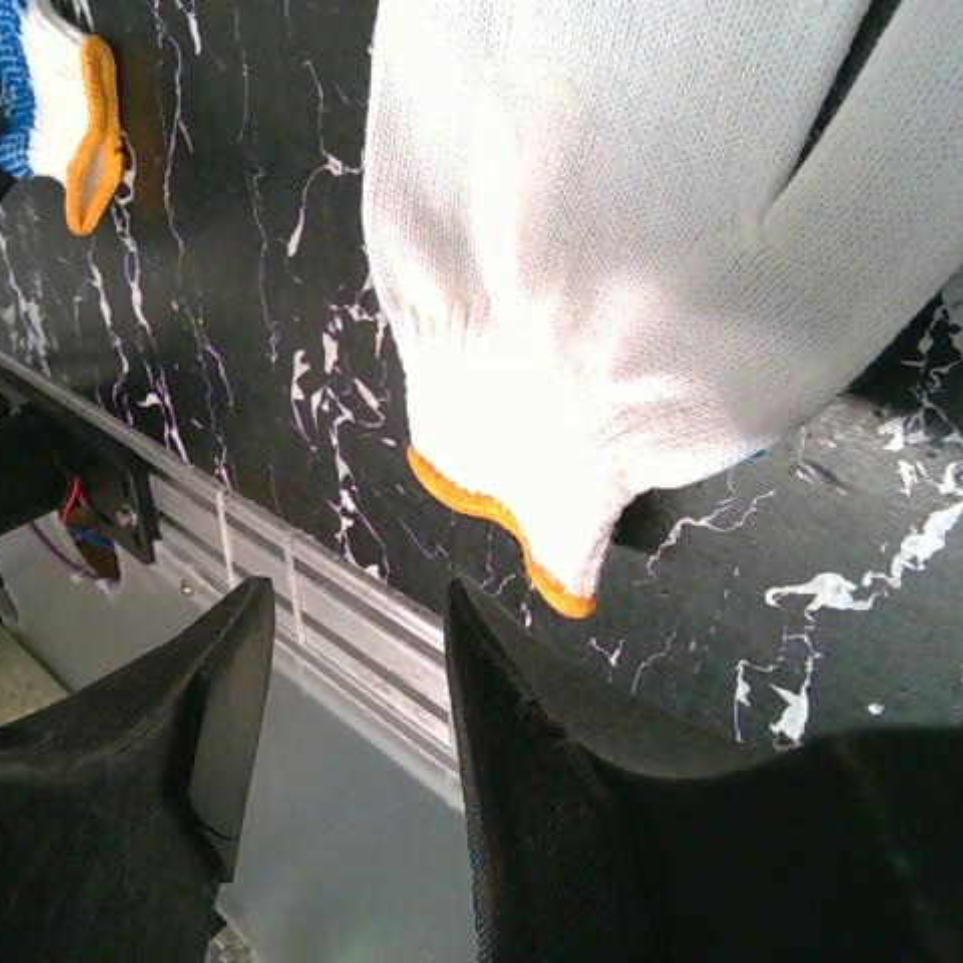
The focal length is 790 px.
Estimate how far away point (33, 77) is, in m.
0.303
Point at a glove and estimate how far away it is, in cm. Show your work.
Location: (626, 285)
Endpoints: (386, 308), (917, 308)
Apparent size = 917 - 386 = 531 px
Physical size ~ 11.5 cm
Depth = focal length * physical size / apparent size = 790 * 11.5 / 531 = 17.1 cm
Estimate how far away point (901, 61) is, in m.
0.126
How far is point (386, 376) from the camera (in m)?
0.248
